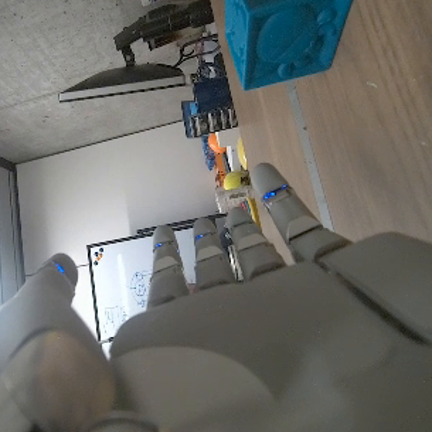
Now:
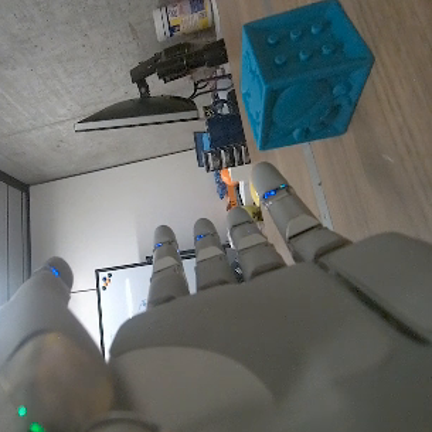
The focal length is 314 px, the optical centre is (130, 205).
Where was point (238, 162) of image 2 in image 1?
[226, 125]
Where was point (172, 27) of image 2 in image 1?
out of view
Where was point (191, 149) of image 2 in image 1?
[180, 120]
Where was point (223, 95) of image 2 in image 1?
[209, 58]
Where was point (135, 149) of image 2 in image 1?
[122, 122]
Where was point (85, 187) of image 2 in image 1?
[73, 163]
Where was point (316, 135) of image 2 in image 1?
[301, 71]
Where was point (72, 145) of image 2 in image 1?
[58, 120]
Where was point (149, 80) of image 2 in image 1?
[134, 47]
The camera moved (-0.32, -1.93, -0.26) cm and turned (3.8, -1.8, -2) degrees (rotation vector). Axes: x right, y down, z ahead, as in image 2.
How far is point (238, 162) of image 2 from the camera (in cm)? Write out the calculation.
In image 1: (226, 125)
Lens distortion: small, but non-square pixels can throw off triangulation
Depth by eye ≈ 70.0 cm
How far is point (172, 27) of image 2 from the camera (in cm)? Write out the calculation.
In image 1: out of view, so can't triangulate
Depth by eye ≈ 119.3 cm
